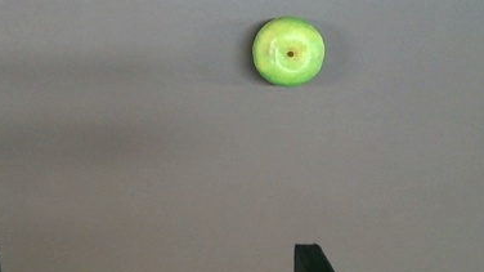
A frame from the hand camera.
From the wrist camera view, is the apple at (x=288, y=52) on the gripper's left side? No
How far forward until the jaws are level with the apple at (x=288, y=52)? 41 centimetres
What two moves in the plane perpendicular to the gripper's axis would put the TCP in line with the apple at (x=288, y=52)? 14 centimetres right; 4 centimetres up
